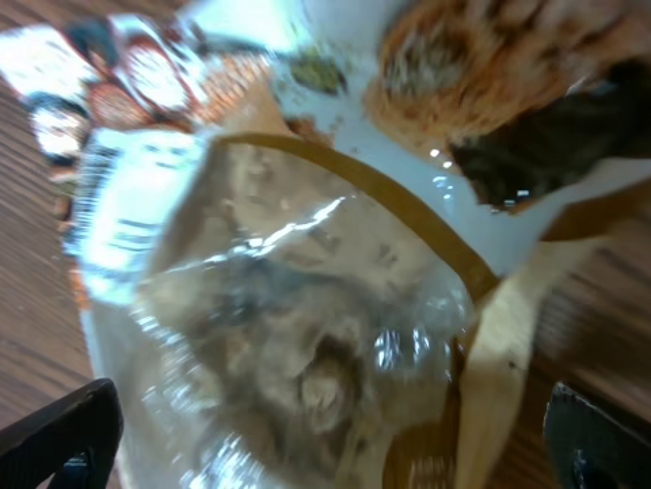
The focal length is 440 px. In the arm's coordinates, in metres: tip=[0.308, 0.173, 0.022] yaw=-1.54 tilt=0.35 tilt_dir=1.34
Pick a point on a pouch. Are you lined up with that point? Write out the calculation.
Pouch: at (307, 299)
Where the gripper would land: (349, 367)
Offset right in the picture ~ -0.013 m
Offset up in the picture ~ 0.014 m
Picture right, in the arm's axes = (cos(yaw), sin(yaw)) = (cos(-1.54), sin(-1.54)) = (0.031, -1.000)
Picture up, in the arm's axes = (-sin(yaw), cos(yaw)) = (1.000, 0.031)
Move = offset right * picture right + offset up * picture up = -0.013 * (0.031, -1.000) + 0.014 * (1.000, 0.031) = (0.014, 0.013) m
Goal = tip + move = (0.308, 0.173) + (0.014, 0.013) = (0.322, 0.186) m
Length of the move = sqrt(0.014**2 + 0.013**2) = 0.019 m
Lined up (within 0.02 m)? 0.019 < 0.02, so yes
